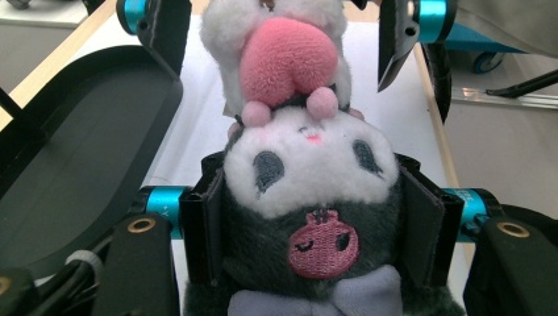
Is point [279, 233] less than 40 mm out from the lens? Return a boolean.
false

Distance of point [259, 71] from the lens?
Looks like 70 mm.

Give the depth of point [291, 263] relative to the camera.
Depth: 63 mm.

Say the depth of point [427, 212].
The depth is 68 mm.

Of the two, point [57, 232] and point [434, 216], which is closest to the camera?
Point [434, 216] is closer.

